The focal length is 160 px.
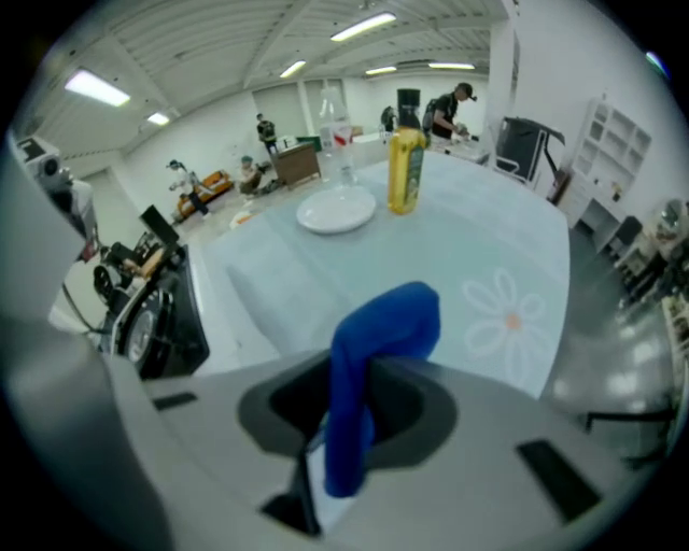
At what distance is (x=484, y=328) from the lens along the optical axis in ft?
0.48

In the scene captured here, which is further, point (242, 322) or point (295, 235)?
point (295, 235)

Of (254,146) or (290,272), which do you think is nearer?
(290,272)

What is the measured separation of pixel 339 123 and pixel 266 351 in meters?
0.40

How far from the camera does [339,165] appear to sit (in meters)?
0.33

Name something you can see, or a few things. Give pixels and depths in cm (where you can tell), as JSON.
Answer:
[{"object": "yellow bottle", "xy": [404, 170], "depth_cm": 22.0}, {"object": "cloth", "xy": [375, 327], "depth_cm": 9.0}, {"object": "clear bottle", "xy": [342, 145]}, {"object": "stove", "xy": [163, 318]}, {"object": "white plate", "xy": [336, 213], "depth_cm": 27.1}]

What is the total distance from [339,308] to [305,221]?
0.17 metres

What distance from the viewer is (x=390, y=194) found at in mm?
267

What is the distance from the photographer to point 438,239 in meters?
0.23

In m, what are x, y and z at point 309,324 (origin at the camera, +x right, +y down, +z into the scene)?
(-0.047, 0.063, 0.179)

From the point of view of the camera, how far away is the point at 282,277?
22.7 cm

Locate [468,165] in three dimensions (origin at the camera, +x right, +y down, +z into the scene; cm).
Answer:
(42.5, -37.9, 44.0)

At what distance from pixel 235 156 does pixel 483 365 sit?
245.87 inches

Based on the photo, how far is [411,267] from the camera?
209 millimetres

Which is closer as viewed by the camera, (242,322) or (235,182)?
(242,322)

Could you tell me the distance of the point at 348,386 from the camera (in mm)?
88

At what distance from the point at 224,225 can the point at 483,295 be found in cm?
358.2

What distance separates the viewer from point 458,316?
6.30 inches
